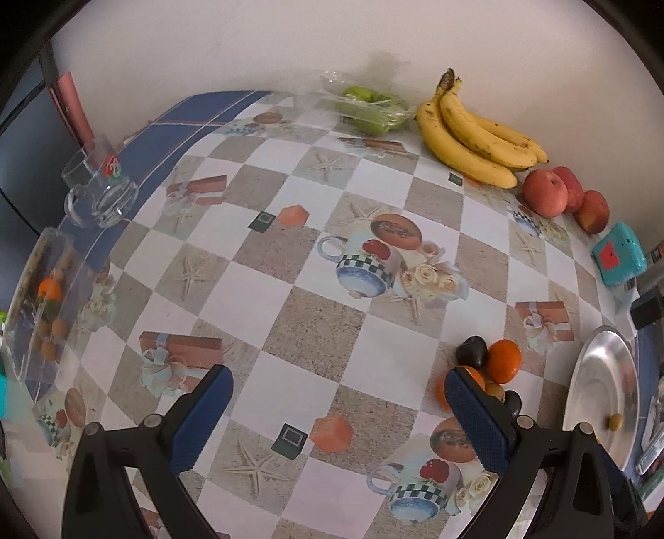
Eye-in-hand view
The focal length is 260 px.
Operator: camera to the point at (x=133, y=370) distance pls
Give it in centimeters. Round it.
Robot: Depth: 17 cm.
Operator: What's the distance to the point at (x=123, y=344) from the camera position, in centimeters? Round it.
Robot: 18 cm.
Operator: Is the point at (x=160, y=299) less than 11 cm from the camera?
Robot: Nope.
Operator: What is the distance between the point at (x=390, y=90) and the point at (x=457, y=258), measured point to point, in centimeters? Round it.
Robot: Close to 32 cm.
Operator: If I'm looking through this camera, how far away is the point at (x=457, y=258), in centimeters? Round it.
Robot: Its depth is about 23 cm.
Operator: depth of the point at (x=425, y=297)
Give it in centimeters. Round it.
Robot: Around 21 cm.
